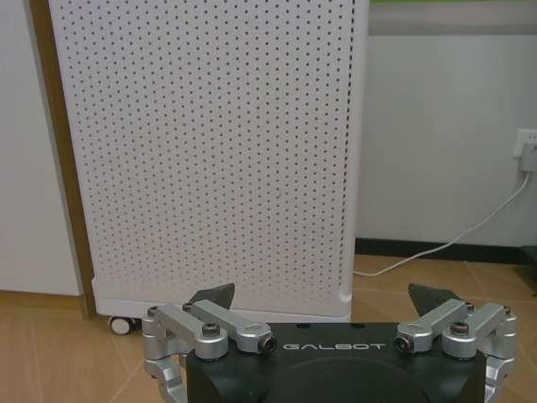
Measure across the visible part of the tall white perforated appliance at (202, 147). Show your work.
Real span ≈ 54.2 cm
Endpoints: (74, 147), (359, 147)
Span in pixels = 359 − 74 = 285 px
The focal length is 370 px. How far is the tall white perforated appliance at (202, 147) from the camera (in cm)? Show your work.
Depth = focal length × real span ÷ span in pixels = 370 × 54.2 ÷ 285 = 70.4 cm
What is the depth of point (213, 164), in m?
0.687
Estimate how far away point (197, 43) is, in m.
0.627
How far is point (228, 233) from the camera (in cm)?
72.5
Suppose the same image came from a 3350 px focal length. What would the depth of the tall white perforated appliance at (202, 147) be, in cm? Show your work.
Depth = focal length × real span ÷ span in pixels = 3350 × 54.2 ÷ 285 = 637.1 cm
